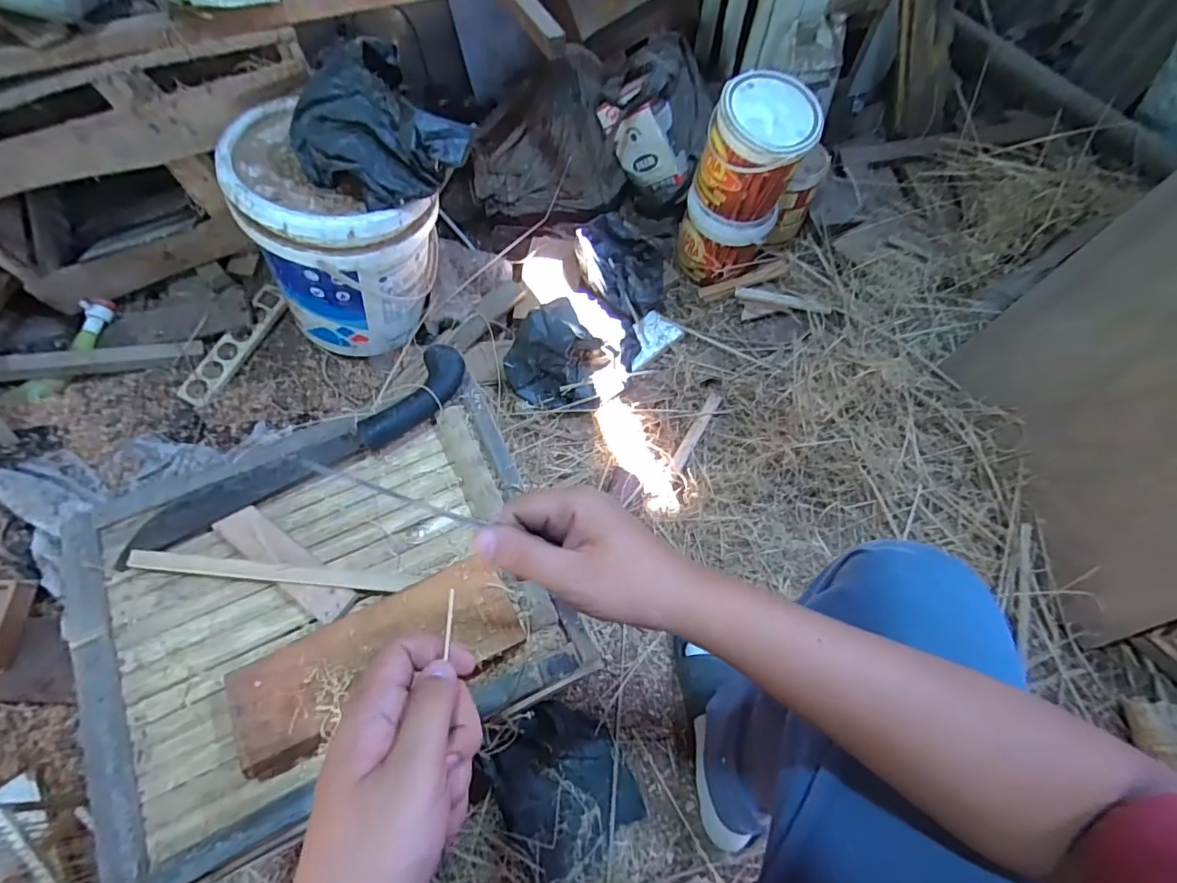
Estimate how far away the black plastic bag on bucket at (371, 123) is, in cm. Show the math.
Edge pixels: (316, 63), (439, 190)
Physical size: about 25.1 cm
Apparent size = sqrt((439 - 316)^2 + (190 - 63)^2) = 177 px
Focal length: about 530 px
Distance from the camera = focal length * physical size / apparent size = 530 * 25.1 / 177 = 75.2 cm
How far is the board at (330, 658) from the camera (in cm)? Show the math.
Edge pixels: (233, 733), (510, 597)
Physical size: about 25.9 cm
Apparent size = sqrt((510 - 233)^2 + (733 - 597)^2) = 309 px
Distance from the camera = focal length * physical size / apparent size = 530 * 25.9 / 309 = 44.4 cm
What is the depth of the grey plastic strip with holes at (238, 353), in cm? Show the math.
Edge pixels: (280, 291), (188, 403)
Physical size: about 27.9 cm
Apparent size = sqrt((280 - 188)^2 + (403 - 291)^2) = 145 px
Distance from the camera = focal length * physical size / apparent size = 530 * 27.9 / 145 = 102.0 cm
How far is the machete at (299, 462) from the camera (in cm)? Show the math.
Edge pixels: (119, 570), (464, 363)
Physical size: about 40.3 cm
Apparent size = sqrt((464 - 119)^2 + (570 - 363)^2) = 402 px
Distance from the camera = focal length * physical size / apparent size = 530 * 40.3 / 402 = 53.1 cm
